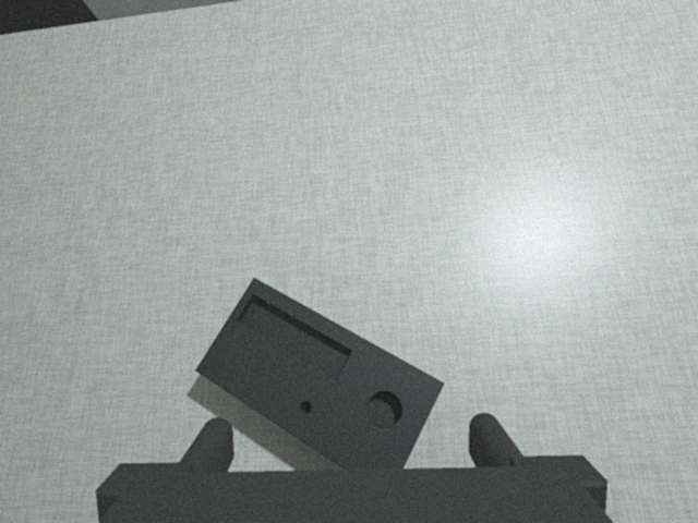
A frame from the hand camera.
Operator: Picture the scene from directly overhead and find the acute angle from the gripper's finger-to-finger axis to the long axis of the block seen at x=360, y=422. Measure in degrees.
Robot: 31°
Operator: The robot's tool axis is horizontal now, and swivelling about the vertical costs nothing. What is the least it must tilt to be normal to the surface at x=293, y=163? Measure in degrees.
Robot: 90°
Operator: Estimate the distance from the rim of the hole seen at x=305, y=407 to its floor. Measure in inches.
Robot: 0.3 inches
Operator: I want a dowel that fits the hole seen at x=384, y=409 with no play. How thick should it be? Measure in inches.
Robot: 0.7 inches
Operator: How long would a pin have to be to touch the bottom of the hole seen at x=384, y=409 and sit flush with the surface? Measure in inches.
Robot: 0.4 inches
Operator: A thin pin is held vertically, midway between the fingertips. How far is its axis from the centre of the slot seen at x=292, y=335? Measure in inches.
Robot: 2.4 inches
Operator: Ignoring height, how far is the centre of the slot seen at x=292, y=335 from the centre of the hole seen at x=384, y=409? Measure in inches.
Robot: 2.4 inches
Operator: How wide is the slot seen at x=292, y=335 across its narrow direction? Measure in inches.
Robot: 0.7 inches
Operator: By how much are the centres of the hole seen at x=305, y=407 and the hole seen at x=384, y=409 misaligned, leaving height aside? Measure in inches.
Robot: 1.6 inches
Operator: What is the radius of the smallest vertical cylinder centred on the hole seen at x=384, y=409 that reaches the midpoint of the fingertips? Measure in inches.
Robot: 0.6 inches
